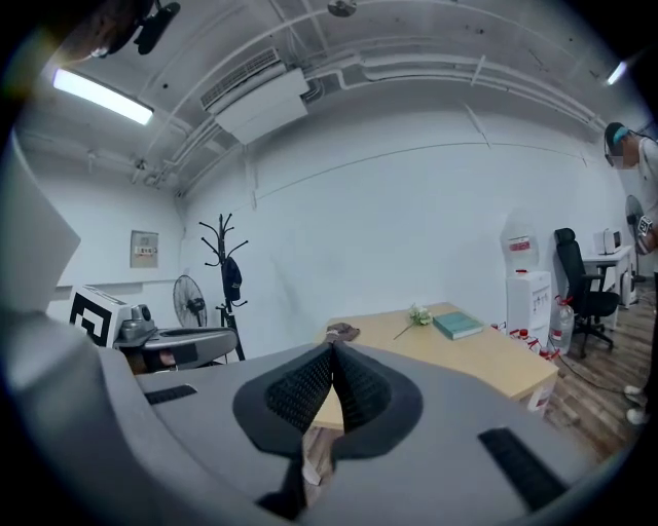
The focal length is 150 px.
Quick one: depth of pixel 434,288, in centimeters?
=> 125.9 cm
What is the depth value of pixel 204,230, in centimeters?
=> 212.9 cm
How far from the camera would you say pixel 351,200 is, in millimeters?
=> 1477 mm
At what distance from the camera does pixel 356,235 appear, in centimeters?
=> 145.9 cm
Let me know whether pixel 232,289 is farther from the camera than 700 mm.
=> yes
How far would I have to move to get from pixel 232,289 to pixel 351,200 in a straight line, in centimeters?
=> 130.8 cm
